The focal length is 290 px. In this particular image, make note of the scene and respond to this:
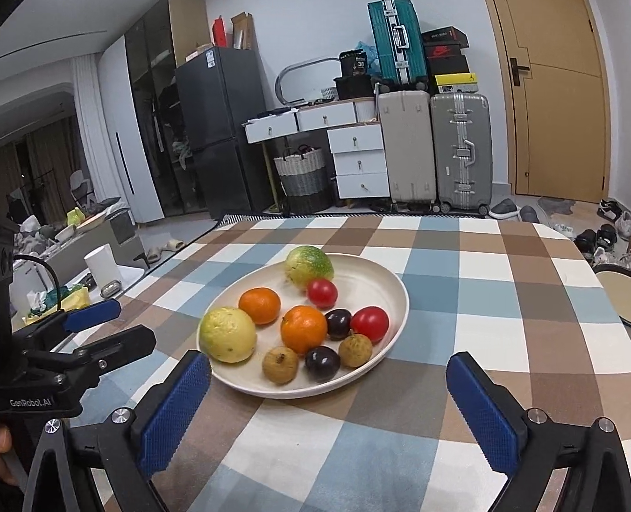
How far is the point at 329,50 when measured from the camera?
175.8cm

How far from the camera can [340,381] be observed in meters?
0.17

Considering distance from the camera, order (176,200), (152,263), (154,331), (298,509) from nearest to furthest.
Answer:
1. (298,509)
2. (154,331)
3. (152,263)
4. (176,200)

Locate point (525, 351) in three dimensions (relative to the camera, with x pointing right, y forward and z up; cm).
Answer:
(17.0, 17.6, -7.5)

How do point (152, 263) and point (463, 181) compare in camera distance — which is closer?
point (463, 181)

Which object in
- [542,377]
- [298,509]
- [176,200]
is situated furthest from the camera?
[176,200]

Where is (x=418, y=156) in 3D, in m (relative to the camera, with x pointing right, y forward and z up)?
(0.600, 1.546, 0.598)

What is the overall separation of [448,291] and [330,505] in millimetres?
228

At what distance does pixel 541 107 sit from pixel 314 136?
178.2 cm

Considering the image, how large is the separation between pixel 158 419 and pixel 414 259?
1.076ft

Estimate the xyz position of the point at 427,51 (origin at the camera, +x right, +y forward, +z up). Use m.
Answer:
(0.655, 1.321, 1.273)

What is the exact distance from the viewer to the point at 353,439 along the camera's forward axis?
155mm

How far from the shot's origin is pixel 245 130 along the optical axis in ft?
6.47

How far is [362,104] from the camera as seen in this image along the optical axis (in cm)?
156.9

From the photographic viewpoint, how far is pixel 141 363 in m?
0.26

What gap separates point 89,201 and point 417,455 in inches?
175.40

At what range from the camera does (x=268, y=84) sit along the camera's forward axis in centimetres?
209.6

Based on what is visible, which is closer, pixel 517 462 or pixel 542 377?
pixel 517 462

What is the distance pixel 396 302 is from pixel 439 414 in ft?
0.38

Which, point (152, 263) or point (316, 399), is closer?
point (316, 399)

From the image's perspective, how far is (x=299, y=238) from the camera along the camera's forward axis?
1.547 feet

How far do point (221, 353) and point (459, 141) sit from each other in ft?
5.32

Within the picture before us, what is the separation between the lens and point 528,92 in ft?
4.42
